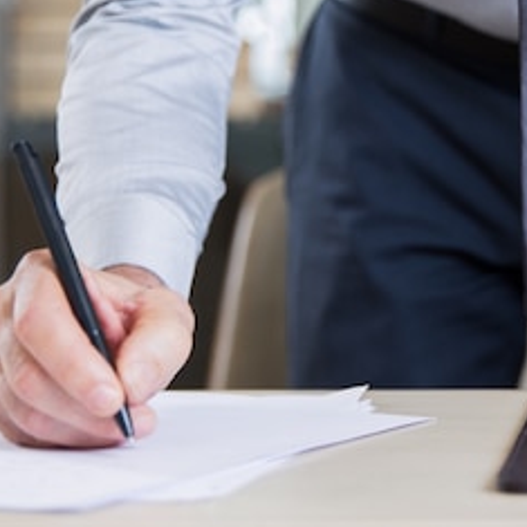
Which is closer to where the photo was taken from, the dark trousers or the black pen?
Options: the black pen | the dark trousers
the black pen
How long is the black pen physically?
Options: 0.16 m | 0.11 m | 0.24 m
0.16 m
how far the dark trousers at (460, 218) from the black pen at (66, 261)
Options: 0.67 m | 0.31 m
0.67 m
